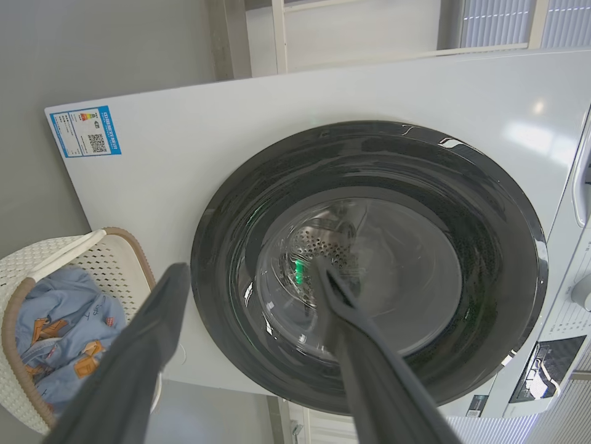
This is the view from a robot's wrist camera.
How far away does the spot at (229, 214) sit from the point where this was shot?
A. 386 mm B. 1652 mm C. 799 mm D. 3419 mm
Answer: A. 386 mm
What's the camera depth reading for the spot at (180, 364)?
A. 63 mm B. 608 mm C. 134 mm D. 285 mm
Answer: B. 608 mm
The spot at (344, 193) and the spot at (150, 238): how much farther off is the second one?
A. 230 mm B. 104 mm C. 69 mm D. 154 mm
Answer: C. 69 mm
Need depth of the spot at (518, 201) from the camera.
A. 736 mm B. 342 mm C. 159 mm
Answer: B. 342 mm
